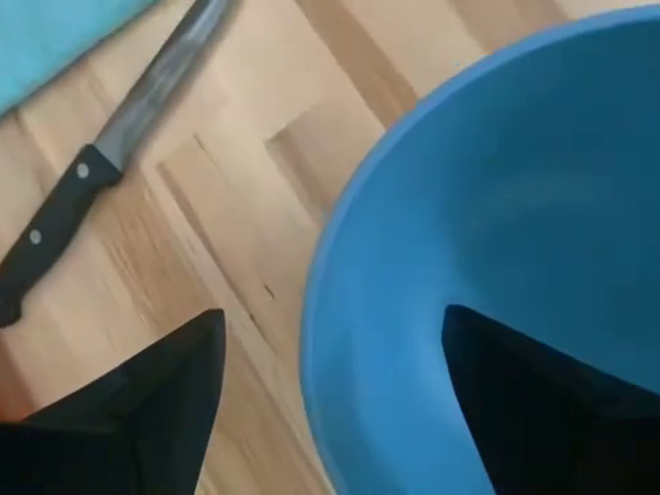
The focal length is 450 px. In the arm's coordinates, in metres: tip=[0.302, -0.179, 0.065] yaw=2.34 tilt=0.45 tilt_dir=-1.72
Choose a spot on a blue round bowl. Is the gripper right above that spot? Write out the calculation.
Blue round bowl: at (532, 219)
Going straight down, the gripper lands at: (340, 319)
Offset right in the image ≈ 0.056 m
Offset up in the image ≈ 0.029 m
Image right, in the arm's axes = (cos(yaw), sin(yaw)) = (cos(2.34), sin(2.34)) = (-0.696, 0.718)
Image up, in the arm's axes = (-sin(yaw), cos(yaw)) = (-0.718, -0.696)
Move = offset right * image right + offset up * image up = 0.056 * (-0.696, 0.718) + 0.029 * (-0.718, -0.696) = (-0.060, 0.020) m
New position = tip + move = (0.302, -0.179) + (-0.060, 0.020) = (0.242, -0.159) m
Distance to move = sqrt((-0.060)^2 + 0.020^2) = 0.063 m
Lined up (within 0.02 m)? 0.063 >= 0.02, so no
